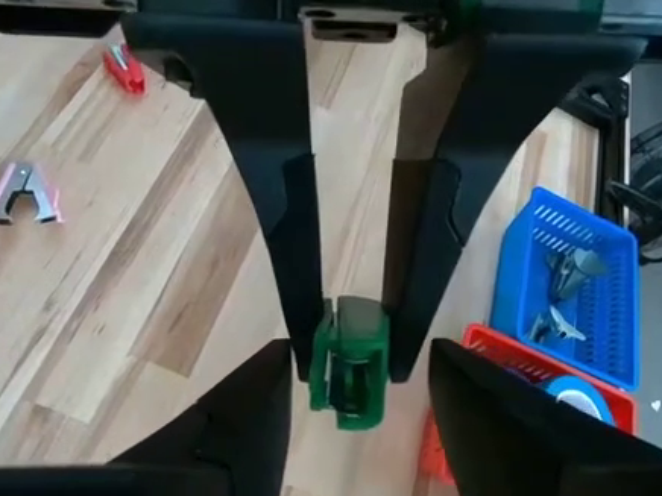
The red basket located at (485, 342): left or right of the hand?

right

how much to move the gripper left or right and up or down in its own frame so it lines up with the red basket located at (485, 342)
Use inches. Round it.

right 4 in / down 5 in

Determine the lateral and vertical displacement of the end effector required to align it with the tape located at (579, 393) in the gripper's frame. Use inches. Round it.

right 7 in / down 6 in

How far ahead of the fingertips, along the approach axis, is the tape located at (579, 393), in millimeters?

191 mm

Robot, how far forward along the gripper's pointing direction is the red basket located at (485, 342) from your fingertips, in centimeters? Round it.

22 cm

